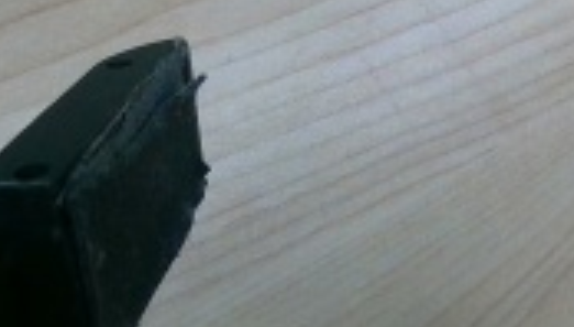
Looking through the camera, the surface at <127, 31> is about 0.177 meters away.
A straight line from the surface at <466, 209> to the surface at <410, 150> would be 0.019 meters long.
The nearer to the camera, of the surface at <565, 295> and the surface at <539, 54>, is the surface at <565, 295>.
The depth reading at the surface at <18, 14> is 0.181 meters.
